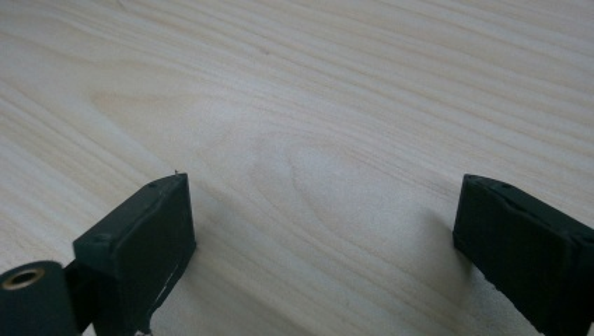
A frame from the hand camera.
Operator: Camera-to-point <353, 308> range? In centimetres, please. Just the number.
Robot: 9.0
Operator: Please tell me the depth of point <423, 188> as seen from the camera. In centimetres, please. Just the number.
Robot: 10.8
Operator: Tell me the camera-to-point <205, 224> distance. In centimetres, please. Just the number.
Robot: 10.2
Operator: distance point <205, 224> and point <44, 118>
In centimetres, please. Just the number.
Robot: 8.4
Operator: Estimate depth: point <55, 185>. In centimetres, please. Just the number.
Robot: 10.9
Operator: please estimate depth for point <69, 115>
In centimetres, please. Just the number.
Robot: 12.4
